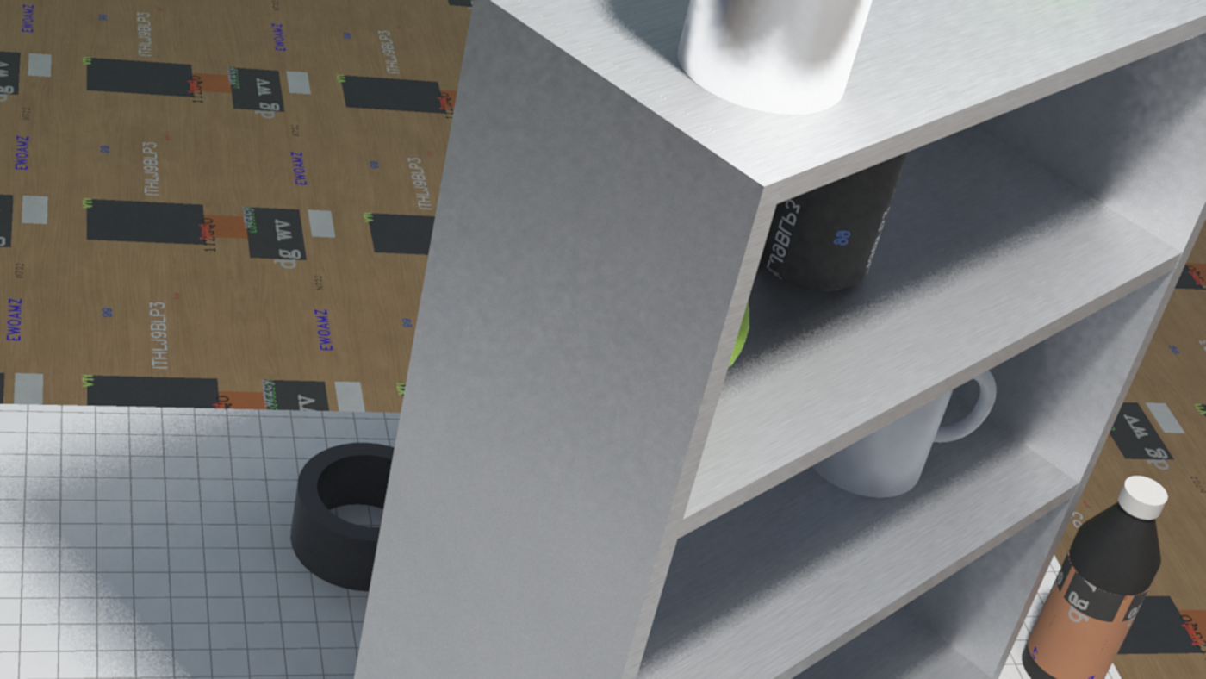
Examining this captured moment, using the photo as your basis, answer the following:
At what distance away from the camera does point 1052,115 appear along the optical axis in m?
1.223

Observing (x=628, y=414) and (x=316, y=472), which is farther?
(x=316, y=472)

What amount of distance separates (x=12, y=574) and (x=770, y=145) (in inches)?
28.46

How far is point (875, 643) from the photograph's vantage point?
1.408 metres

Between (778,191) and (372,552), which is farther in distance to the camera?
(372,552)

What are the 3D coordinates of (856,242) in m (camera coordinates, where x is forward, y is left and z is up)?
(1.052, -0.136, 0.052)

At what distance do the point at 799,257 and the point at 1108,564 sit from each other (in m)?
0.428

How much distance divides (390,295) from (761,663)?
1677 millimetres

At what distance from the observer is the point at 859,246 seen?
1055 mm

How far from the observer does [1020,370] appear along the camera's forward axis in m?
1.301

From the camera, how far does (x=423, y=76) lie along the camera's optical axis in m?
3.221

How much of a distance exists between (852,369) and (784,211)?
9.5 centimetres

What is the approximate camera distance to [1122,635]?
1.390m

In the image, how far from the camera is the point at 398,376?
2.578m

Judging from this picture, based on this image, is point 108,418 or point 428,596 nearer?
point 428,596

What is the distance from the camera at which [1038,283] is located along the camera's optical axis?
1125 millimetres

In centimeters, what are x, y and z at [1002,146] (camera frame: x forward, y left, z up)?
(125.1, -25.4, 12.3)
